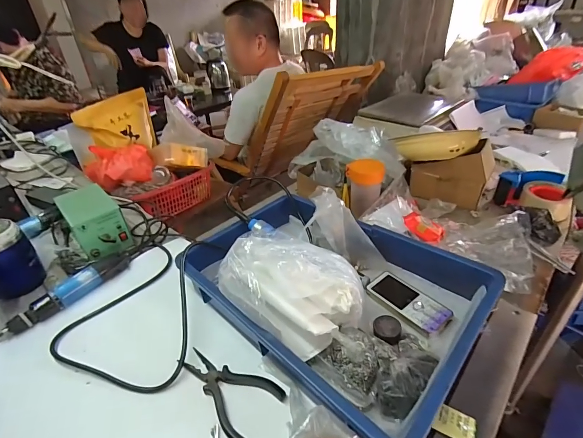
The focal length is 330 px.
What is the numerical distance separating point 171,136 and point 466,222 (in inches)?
32.39

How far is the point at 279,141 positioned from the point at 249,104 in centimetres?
21.0

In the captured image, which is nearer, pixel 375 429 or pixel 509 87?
pixel 375 429

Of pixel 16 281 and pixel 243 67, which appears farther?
pixel 243 67

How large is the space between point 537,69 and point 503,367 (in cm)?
141.2

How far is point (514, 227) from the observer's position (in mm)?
580

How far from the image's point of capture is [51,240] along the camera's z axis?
74.3cm

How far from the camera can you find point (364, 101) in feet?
5.48

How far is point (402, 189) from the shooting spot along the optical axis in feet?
2.41

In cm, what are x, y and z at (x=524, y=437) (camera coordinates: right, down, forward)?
(66.8, 62.7, 95.2)

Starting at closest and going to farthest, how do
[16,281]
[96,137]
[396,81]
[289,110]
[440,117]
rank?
[16,281] < [96,137] < [440,117] < [289,110] < [396,81]

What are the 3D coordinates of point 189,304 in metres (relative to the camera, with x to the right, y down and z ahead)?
(-0.173, 0.144, 0.559)

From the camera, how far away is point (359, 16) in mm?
1490

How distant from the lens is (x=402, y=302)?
500 mm

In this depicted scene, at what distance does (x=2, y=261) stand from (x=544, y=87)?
172.0 cm

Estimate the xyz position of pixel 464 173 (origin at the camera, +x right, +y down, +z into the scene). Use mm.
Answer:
(389, -102, 746)

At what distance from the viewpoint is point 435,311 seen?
1.578 feet

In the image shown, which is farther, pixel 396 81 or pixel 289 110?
pixel 396 81

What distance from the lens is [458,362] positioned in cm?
36.4

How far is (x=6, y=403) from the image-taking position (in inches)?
17.03

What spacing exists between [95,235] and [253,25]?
41.83 inches

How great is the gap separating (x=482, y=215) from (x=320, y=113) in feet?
2.94

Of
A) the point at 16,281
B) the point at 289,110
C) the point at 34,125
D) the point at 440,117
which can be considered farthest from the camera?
the point at 34,125
